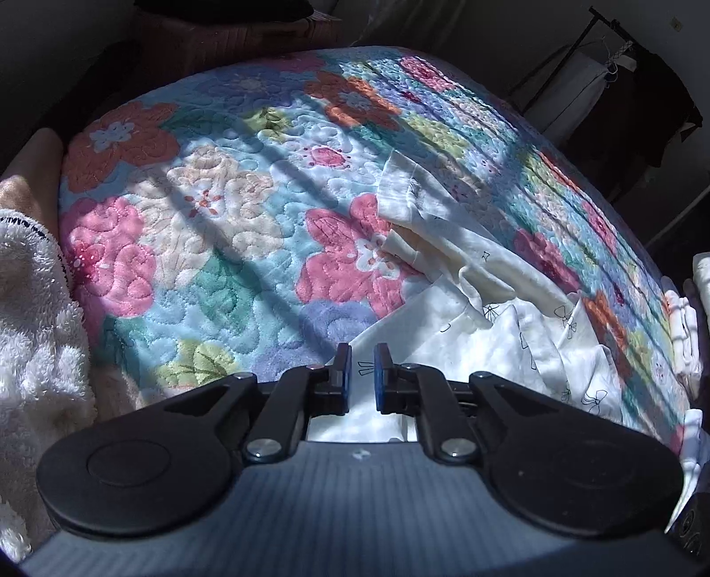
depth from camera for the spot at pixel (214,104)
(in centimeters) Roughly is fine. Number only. 37
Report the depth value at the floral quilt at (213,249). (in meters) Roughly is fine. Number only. 0.27
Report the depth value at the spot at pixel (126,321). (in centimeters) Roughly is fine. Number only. 21
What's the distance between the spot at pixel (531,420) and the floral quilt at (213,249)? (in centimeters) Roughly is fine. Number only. 27
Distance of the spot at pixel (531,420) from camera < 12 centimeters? yes
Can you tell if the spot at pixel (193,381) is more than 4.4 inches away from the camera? yes
